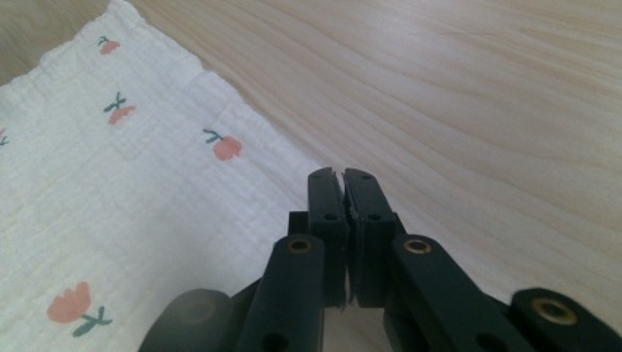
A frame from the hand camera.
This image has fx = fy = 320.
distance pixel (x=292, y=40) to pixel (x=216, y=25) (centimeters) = 6.3
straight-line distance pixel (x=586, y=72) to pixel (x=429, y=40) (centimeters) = 6.9
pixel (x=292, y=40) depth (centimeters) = 19.0
